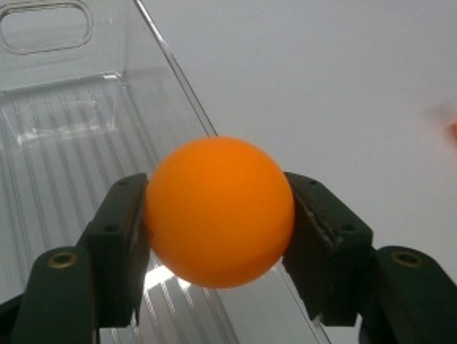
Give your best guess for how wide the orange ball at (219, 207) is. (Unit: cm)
approximately 3.6 cm
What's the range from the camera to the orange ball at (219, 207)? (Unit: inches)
approximately 2.7 in
